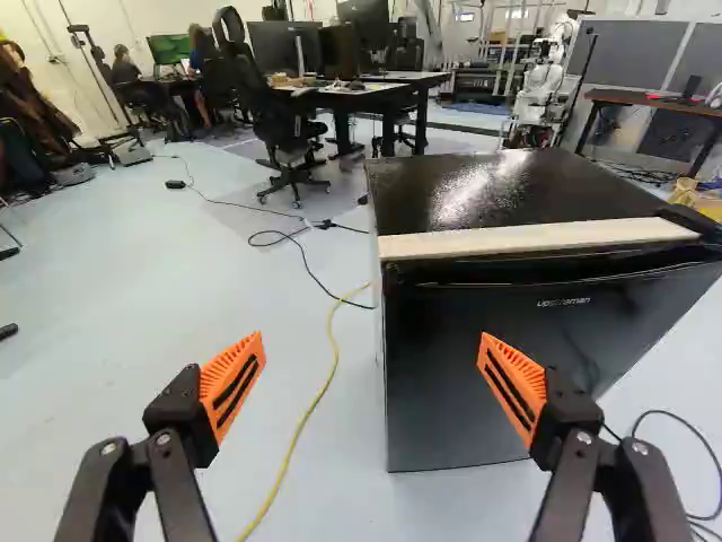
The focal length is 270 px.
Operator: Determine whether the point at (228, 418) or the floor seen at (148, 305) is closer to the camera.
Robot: The point at (228, 418) is the nearer one.
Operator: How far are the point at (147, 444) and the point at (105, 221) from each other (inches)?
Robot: Looks like 121.9 in.
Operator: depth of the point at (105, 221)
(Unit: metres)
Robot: 2.228 m or so.
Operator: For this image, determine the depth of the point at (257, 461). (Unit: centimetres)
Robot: Around 83.4 cm.
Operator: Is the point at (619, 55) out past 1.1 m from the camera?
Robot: Yes
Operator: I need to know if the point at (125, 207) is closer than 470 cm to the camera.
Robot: Yes
